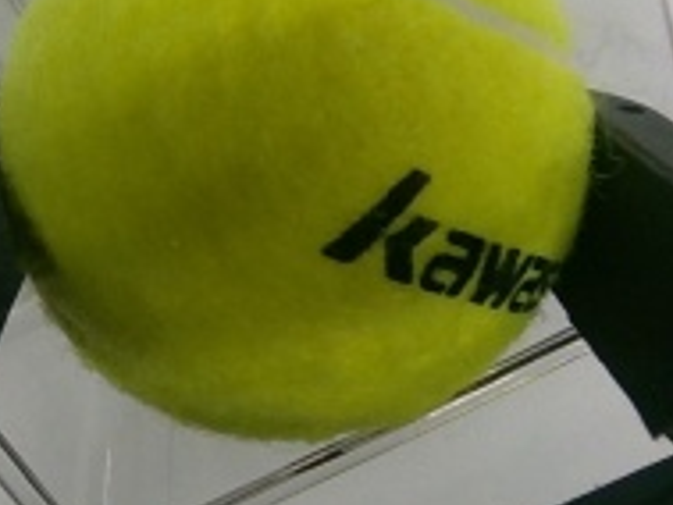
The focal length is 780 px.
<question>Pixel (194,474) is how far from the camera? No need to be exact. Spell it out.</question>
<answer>eight inches</answer>
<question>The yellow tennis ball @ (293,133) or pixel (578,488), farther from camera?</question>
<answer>pixel (578,488)</answer>
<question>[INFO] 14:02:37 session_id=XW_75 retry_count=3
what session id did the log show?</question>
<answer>XW_75</answer>
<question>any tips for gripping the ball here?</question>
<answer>Close the jaws evenly on opposite sides and squeeze just enough to hold it, since it's springy and can pop out.</answer>
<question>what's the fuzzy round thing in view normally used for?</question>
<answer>playing tennis</answer>
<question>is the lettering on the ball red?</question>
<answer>no, it's black</answer>
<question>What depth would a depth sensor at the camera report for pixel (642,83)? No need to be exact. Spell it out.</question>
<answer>seven inches</answer>
